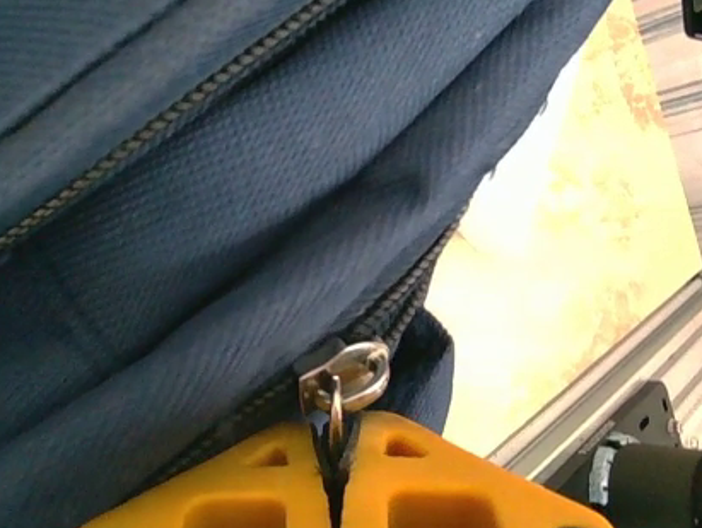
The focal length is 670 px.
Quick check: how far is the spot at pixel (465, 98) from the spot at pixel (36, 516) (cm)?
I'd say 6.9 centimeters.
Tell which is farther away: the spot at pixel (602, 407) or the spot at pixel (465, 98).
The spot at pixel (602, 407) sits farther back.
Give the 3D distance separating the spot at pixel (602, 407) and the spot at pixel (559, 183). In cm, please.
Around 15.1 centimeters, point to point.
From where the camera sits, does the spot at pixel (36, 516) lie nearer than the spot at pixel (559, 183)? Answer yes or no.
Yes.
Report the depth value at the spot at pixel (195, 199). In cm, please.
7.1 centimeters.
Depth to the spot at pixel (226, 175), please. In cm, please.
Looks like 7.2 centimeters.
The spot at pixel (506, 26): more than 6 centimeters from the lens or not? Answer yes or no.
Yes.
